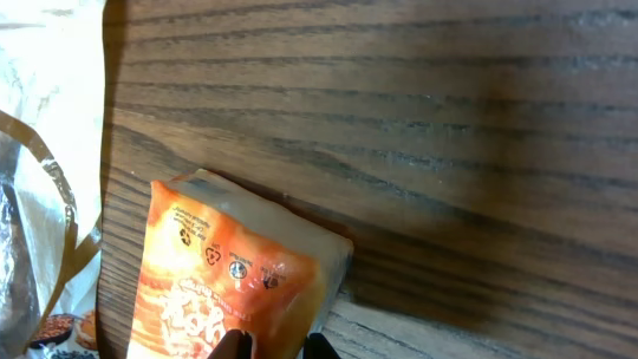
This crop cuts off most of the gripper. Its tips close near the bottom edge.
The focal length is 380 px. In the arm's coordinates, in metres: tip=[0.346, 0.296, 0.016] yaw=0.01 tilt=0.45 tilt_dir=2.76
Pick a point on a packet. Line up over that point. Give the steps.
Packet: pixel (243, 266)
Spot straight below the gripper: (278, 351)
Offset right in the image ≈ -0.009 m
Offset up in the image ≈ 0.021 m
Image right, in the arm's axes = (cos(yaw), sin(yaw)) = (cos(0.01), sin(0.01)) = (1.000, 0.010)
Image up, in the arm's axes = (-sin(yaw), cos(yaw)) = (-0.010, 1.000)
Move = offset right × image right + offset up × image up = -0.009 × (1.000, 0.010) + 0.021 × (-0.010, 1.000) = (-0.009, 0.021) m
New position = tip + move = (0.346, 0.296) + (-0.009, 0.021) = (0.337, 0.317) m
Distance to move = √((-0.009)² + 0.021²) = 0.023 m
Lined up already (within 0.02 m)? 0.023 ≥ 0.02, so no
